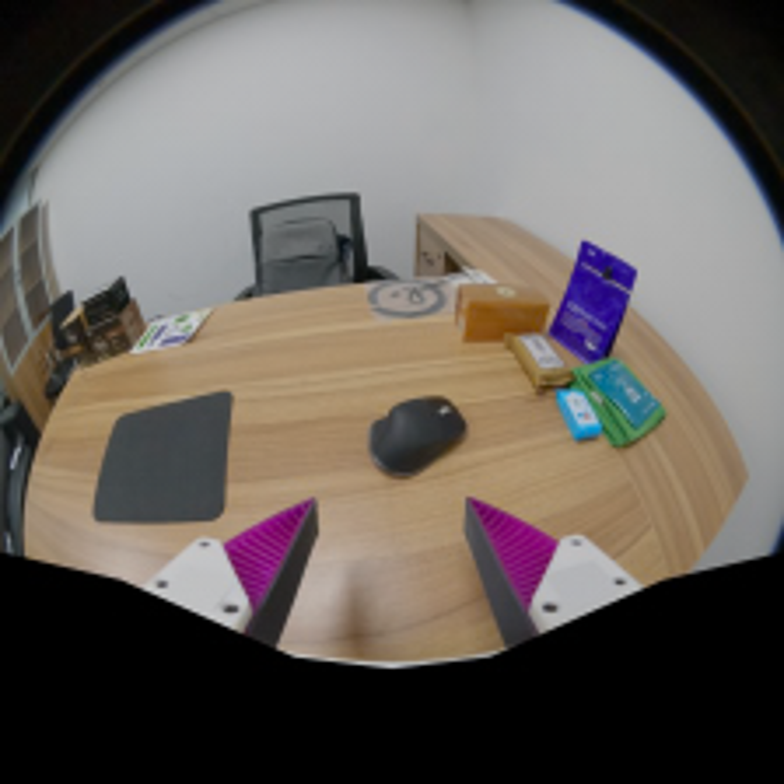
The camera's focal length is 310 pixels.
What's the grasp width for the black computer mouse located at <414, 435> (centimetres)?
About 6.8 cm
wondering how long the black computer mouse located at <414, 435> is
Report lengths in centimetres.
About 11.3 cm
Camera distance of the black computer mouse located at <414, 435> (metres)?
About 0.318 m
